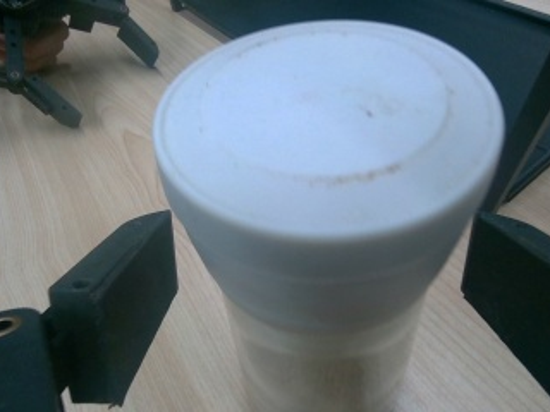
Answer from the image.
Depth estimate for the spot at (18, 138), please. Its depth is about 28.7 cm.
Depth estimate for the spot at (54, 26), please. Its depth is about 32.0 cm.
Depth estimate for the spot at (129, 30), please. Its depth is about 31.8 cm.
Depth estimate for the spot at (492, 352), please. Its depth is about 15.8 cm.
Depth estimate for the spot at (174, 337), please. Its depth is about 17.5 cm.
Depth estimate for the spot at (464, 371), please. Its depth is about 15.5 cm.
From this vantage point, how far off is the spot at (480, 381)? Roughly 15.2 cm.
